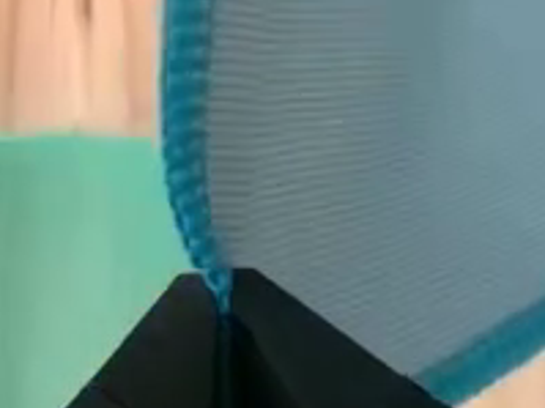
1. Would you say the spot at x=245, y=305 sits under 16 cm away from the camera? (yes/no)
yes
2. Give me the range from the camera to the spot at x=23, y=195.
33.4 cm
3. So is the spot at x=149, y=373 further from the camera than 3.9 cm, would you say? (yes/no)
yes
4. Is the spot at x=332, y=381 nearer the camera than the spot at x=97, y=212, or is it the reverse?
the spot at x=332, y=381
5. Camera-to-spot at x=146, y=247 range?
28.9 cm
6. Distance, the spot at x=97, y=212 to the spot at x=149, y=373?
23.5 cm
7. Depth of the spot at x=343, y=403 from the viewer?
7.3 cm
